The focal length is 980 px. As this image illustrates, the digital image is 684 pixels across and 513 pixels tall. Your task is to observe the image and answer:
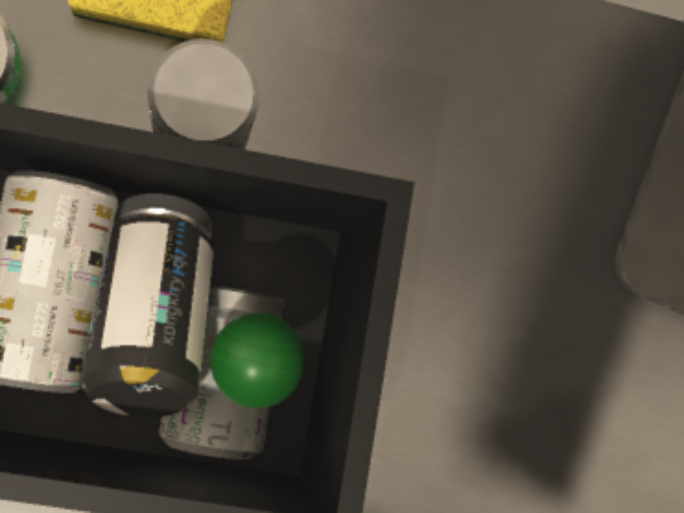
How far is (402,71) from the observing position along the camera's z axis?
0.720m

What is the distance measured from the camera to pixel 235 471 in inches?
25.56

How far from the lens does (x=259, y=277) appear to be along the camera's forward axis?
2.260ft

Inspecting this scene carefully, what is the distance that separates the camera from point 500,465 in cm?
70.9

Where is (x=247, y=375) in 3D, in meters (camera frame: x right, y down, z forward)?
(-0.054, 0.068, 0.560)

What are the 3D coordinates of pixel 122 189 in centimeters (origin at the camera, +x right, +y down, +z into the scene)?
(-14.9, -4.6, 66.2)

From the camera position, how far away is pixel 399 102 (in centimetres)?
71.8

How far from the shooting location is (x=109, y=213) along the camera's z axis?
1.891ft

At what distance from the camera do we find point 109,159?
0.549 m

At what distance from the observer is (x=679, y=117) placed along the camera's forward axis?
74.1 centimetres

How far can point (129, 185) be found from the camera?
2.095 ft

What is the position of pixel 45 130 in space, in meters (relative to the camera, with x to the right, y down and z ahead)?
(-0.156, -0.066, 0.510)
